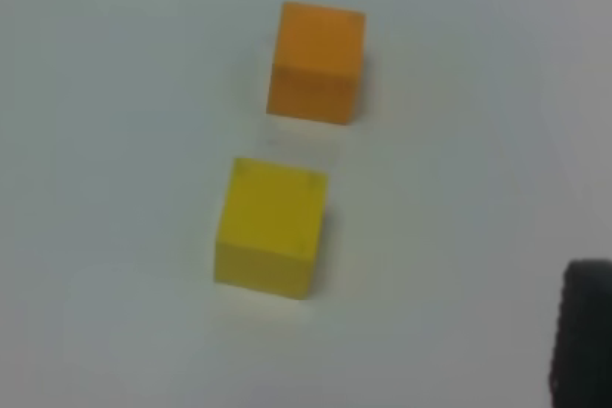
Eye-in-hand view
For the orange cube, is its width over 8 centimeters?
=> No.
